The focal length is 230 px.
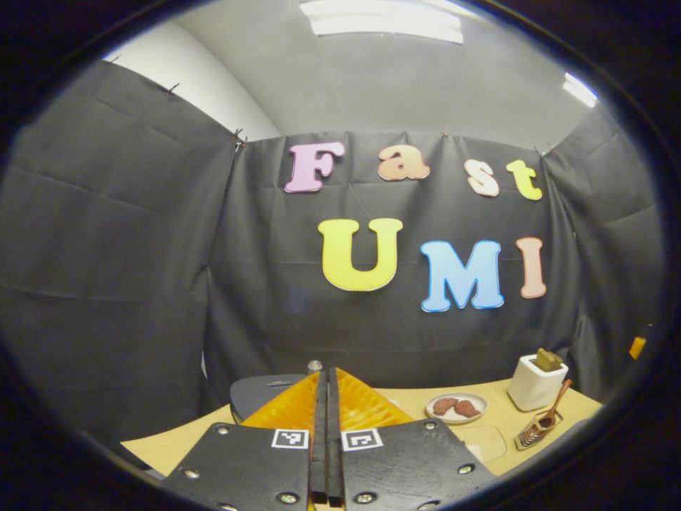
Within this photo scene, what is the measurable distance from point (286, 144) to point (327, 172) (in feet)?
1.30

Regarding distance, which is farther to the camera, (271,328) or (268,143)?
(268,143)

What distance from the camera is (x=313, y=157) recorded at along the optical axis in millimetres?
1115

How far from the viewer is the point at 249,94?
2.01 metres

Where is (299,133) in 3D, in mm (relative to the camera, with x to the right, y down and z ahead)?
(-594, -2113, 2932)

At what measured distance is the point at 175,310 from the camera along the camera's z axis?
74.5cm

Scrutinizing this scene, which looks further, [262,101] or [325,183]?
[262,101]

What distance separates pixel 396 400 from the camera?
615mm

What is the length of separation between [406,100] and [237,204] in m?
2.43

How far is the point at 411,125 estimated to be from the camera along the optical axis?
242.4 centimetres

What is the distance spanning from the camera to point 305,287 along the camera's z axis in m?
0.92

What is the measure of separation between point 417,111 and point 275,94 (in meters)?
1.78

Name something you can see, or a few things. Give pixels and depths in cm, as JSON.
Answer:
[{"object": "small plate", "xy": [456, 407], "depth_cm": 47.9}]

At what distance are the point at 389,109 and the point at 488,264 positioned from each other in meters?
2.52

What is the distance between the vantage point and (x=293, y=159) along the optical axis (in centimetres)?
113.8

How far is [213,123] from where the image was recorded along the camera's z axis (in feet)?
3.32

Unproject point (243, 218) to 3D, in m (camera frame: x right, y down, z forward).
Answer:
(-0.479, -0.213, 1.038)

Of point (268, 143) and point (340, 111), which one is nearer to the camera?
point (268, 143)
